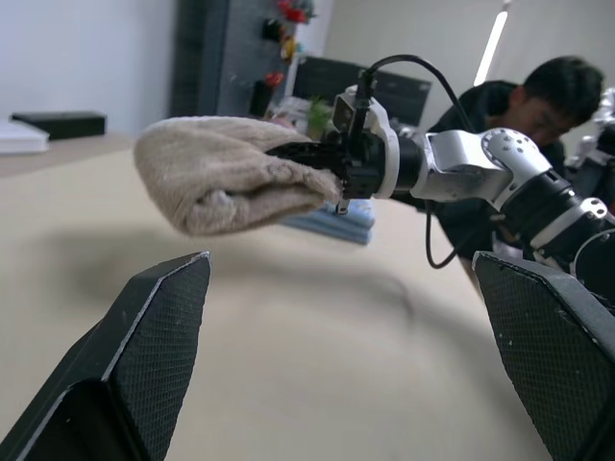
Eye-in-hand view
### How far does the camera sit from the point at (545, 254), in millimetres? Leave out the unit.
329

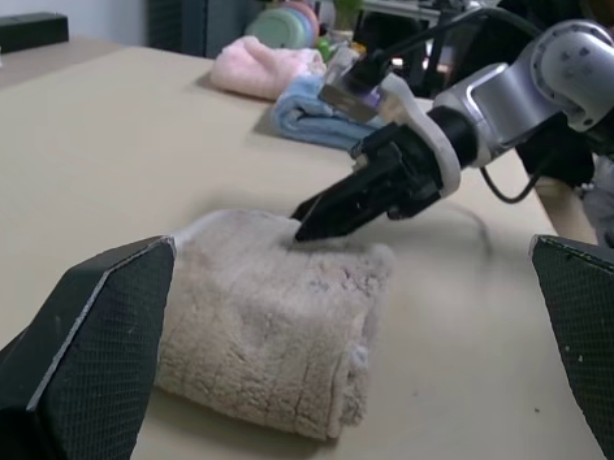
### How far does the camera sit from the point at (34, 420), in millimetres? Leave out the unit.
57

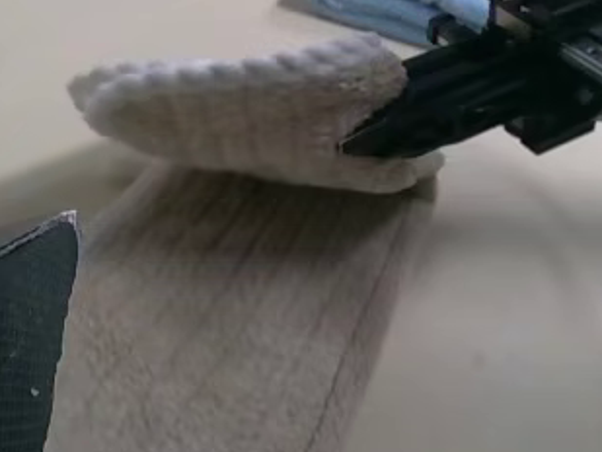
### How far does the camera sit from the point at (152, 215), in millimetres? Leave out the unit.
286

